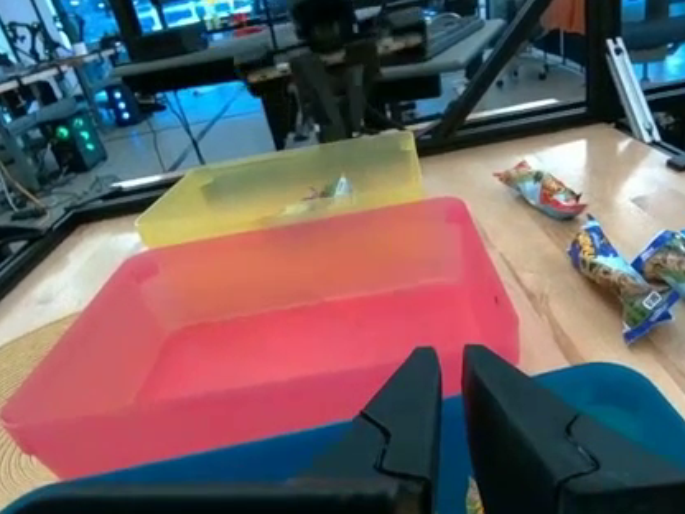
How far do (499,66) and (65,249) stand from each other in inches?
23.03

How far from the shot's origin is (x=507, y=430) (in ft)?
0.242

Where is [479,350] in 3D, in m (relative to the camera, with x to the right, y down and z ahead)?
(0.027, 0.018, 0.102)

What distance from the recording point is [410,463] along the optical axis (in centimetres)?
6.1

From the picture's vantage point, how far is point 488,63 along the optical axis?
2.234 feet

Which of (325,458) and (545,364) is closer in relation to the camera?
(325,458)

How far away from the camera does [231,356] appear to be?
15.16 inches

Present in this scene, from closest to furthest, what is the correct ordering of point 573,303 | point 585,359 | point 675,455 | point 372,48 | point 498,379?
point 498,379 < point 675,455 < point 585,359 < point 573,303 < point 372,48

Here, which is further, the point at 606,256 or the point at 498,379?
the point at 606,256

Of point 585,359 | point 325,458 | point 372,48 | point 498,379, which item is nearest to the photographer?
point 325,458

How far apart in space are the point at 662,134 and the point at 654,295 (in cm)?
49.9

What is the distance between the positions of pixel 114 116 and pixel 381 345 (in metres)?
5.160

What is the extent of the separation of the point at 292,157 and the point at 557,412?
0.577m

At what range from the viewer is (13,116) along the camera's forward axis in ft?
13.279

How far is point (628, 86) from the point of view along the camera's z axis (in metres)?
0.622

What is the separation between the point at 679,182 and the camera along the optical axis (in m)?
0.486

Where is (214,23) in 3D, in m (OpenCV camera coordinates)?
(-0.268, -0.496, 1.174)

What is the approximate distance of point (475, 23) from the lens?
49.14 inches

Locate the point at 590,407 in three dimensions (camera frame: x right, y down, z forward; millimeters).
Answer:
(102, 62, 208)

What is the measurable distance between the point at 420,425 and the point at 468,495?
16.1cm

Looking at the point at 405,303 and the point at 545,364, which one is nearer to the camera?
the point at 545,364

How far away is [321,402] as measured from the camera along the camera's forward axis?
24.6 cm

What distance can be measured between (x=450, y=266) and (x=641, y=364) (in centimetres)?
15.2
